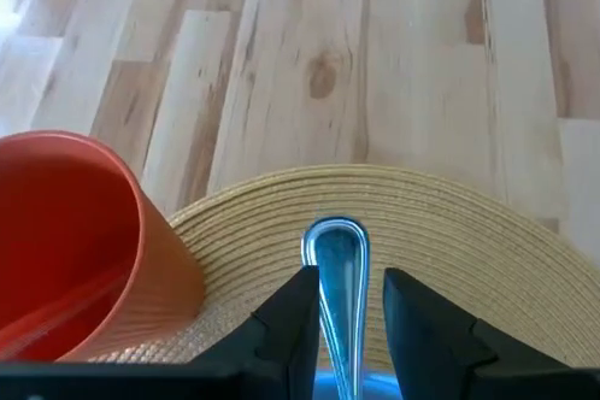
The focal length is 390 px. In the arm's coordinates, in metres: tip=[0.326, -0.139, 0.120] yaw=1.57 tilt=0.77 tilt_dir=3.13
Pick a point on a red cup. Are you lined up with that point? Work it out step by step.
Red cup: pixel (58, 245)
Going straight down, the gripper lands at: (355, 296)
Error right in the picture ≈ -0.130 m
Error up in the picture ≈ 0.035 m
Picture right, in the arm's axes = (cos(yaw), sin(yaw)) = (cos(1.57), sin(1.57)) = (0.001, 1.000)
Picture up, in the arm's axes = (-sin(yaw), cos(yaw)) = (-1.000, 0.001)
Move = error right × picture right + error up × picture up = -0.130 × (0.001, 1.000) + 0.035 × (-1.000, 0.001) = (-0.035, -0.130) m
Goal = tip + move = (0.326, -0.139) + (-0.035, -0.130) = (0.291, -0.269) m
Distance to move = √((-0.035)² + (-0.130)²) = 0.135 m
Lined up (within 0.02 m)? 0.135 ≥ 0.02, so no
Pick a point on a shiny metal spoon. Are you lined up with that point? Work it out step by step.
Shiny metal spoon: pixel (336, 242)
Going straight down, the gripper lands at: (355, 296)
Error right in the picture ≈ -0.006 m
Error up in the picture ≈ 0.017 m
Picture right, in the arm's axes = (cos(yaw), sin(yaw)) = (cos(1.57), sin(1.57)) = (0.001, 1.000)
Picture up, in the arm's axes = (-sin(yaw), cos(yaw)) = (-1.000, 0.001)
Move = error right × picture right + error up × picture up = -0.006 × (0.001, 1.000) + 0.017 × (-1.000, 0.001) = (-0.017, -0.006) m
Goal = tip + move = (0.326, -0.139) + (-0.017, -0.006) = (0.309, -0.145) m
Distance to move = √((-0.017)² + (-0.006)²) = 0.018 m
Lined up (within 0.02 m)? 0.018 < 0.02, so yes
